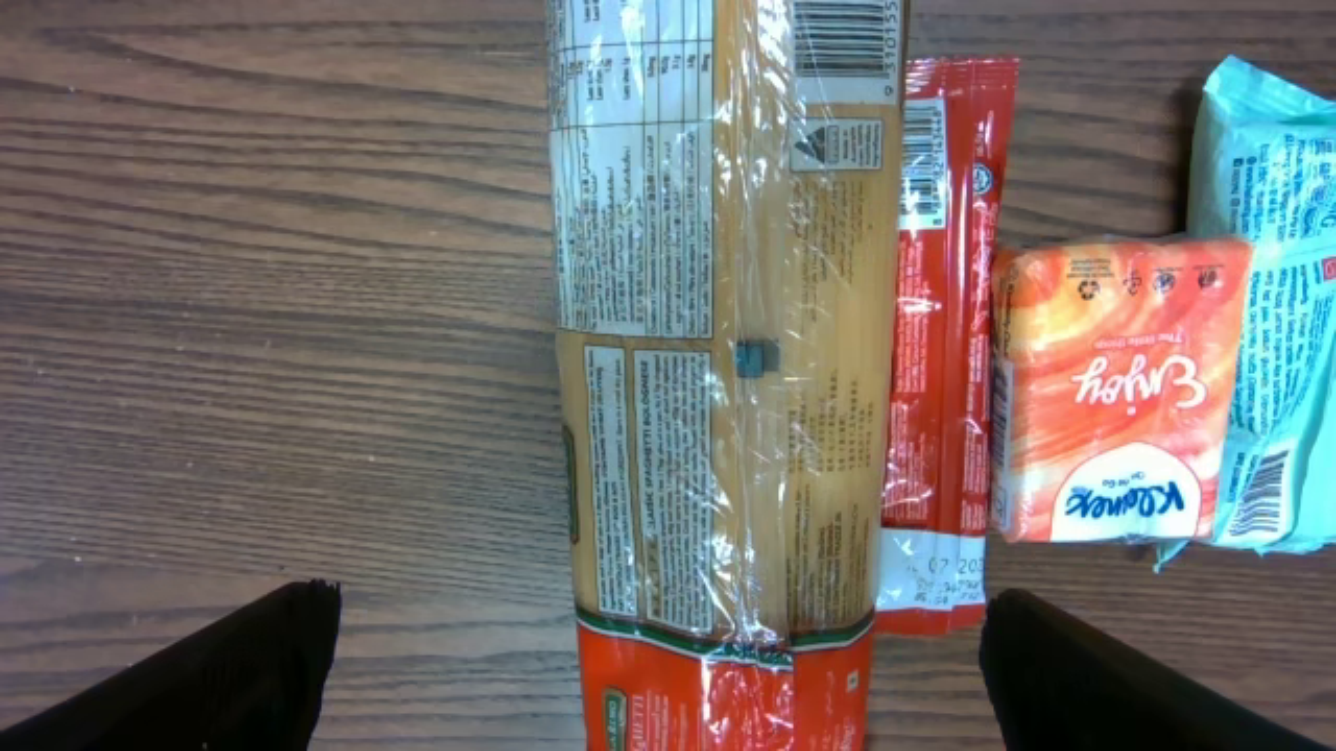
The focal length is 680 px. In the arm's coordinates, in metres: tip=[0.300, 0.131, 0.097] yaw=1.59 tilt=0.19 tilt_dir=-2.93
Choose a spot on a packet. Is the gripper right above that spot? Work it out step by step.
Packet: pixel (957, 90)
Spot straight below the gripper: (674, 445)
Gap right in the picture ≈ 0.069 m
Gap up in the picture ≈ 0.086 m
Picture right, in the arm's axes = (cos(yaw), sin(yaw)) = (cos(1.59), sin(1.59)) = (-0.019, 1.000)
Picture up, in the arm's axes = (-sin(yaw), cos(yaw)) = (-1.000, -0.019)
Move = gap right × picture right + gap up × picture up = 0.069 × (-0.019, 1.000) + 0.086 × (-1.000, -0.019) = (-0.087, 0.067) m
Target = tip + move = (0.300, 0.131) + (-0.087, 0.067) = (0.213, 0.198) m
Length of the move = √((-0.087)² + 0.067²) = 0.110 m
Lined up (within 0.02 m)? 0.110 ≥ 0.02, so no
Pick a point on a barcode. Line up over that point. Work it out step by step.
Barcode: pixel (925, 186)
Spot straight below the gripper: (674, 445)
Gap right in the picture ≈ 0.062 m
Gap up in the picture ≈ 0.062 m
Picture right, in the arm's axes = (cos(yaw), sin(yaw)) = (cos(1.59), sin(1.59)) = (-0.019, 1.000)
Picture up, in the arm's axes = (-sin(yaw), cos(yaw)) = (-1.000, -0.019)
Move = gap right × picture right + gap up × picture up = 0.062 × (-0.019, 1.000) + 0.062 × (-1.000, -0.019) = (-0.063, 0.061) m
Target = tip + move = (0.300, 0.131) + (-0.063, 0.061) = (0.237, 0.192) m
Length of the move = √((-0.063)² + 0.061²) = 0.088 m
Lined up before the move (within 0.02 m)? 0.088 ≥ 0.02, so no
